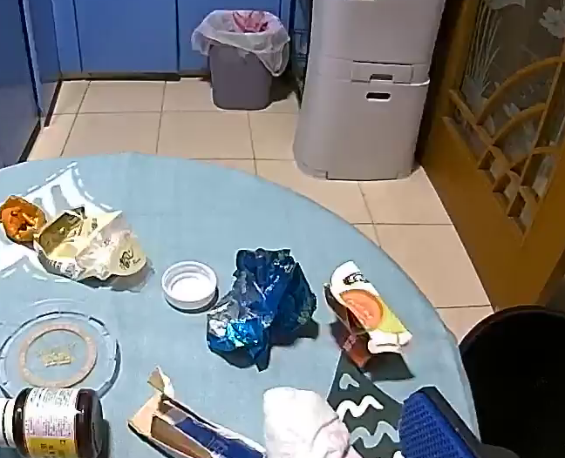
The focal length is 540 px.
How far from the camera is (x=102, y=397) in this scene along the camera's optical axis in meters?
0.322

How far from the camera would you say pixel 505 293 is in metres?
1.188

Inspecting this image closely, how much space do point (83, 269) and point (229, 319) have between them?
120 millimetres

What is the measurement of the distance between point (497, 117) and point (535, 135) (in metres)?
0.168

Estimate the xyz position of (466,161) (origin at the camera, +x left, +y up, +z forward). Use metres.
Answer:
(-0.498, 0.179, 1.371)

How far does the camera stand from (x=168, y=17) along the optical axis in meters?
1.793

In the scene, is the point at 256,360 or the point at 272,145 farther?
the point at 272,145

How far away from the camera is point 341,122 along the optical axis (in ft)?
4.766

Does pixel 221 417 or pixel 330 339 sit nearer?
pixel 221 417

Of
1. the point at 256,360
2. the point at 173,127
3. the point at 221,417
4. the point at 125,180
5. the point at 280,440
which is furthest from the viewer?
the point at 173,127

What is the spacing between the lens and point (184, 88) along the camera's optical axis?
192.8cm

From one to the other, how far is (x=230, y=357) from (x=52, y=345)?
12.7cm

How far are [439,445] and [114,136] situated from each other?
168.8cm

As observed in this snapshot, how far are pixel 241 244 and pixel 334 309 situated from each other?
113mm

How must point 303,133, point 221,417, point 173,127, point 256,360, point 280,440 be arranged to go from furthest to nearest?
1. point 173,127
2. point 303,133
3. point 256,360
4. point 221,417
5. point 280,440

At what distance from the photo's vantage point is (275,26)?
5.700 ft

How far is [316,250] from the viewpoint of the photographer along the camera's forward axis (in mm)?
453

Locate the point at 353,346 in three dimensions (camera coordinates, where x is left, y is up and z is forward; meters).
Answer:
(-0.051, -0.082, 0.369)

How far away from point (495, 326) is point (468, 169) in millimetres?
996

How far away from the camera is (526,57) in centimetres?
106.7

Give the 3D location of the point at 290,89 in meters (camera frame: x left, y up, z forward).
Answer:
(-0.040, 0.512, 1.930)

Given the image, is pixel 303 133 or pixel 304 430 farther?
pixel 303 133

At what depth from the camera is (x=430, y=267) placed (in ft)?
4.349
